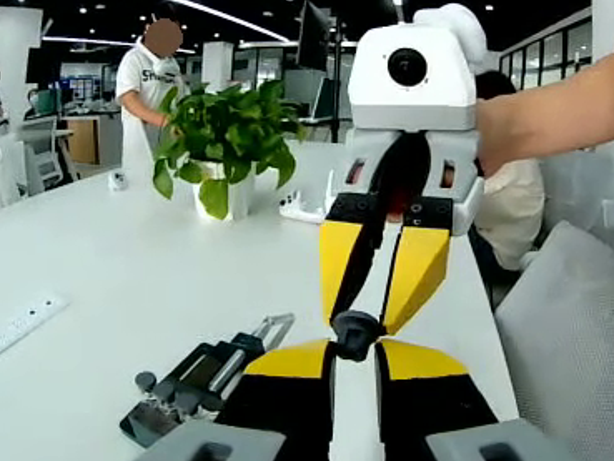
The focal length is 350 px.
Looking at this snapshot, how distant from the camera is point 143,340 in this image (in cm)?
38.5

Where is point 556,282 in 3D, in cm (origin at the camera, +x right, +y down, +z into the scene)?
(29.2, 7.0, 33.8)

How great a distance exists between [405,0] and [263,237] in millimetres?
5109

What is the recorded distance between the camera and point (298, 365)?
9.6 centimetres

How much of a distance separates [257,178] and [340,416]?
2.995 ft

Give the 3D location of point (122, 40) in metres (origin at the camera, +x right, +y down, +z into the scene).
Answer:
(-3.717, -3.505, 5.399)

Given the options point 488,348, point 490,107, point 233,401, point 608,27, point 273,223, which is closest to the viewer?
point 233,401

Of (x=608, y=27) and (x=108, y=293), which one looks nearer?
(x=108, y=293)

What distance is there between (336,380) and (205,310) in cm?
20.7

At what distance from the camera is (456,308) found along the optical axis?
459mm

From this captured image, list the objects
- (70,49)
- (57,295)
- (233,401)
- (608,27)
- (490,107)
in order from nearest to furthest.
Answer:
(233,401), (490,107), (57,295), (608,27), (70,49)

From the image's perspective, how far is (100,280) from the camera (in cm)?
49.6

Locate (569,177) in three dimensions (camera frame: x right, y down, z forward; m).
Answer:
(1.262, -0.227, 1.334)

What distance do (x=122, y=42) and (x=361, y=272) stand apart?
7.309m

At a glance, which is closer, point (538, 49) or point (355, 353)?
point (355, 353)

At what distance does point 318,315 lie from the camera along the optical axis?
45.7 cm

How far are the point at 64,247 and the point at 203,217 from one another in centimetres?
33.0

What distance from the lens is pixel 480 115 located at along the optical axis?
8.96 inches

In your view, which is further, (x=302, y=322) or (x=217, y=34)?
(x=217, y=34)

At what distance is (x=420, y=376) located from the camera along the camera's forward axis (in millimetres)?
86

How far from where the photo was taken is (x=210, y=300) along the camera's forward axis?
48.0 centimetres

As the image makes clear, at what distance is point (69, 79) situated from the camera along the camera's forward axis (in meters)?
4.797

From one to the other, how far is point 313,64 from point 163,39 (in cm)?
84.7
